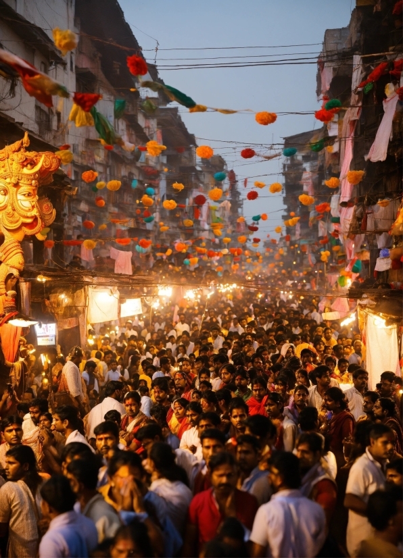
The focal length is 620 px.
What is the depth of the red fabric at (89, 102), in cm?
700.4
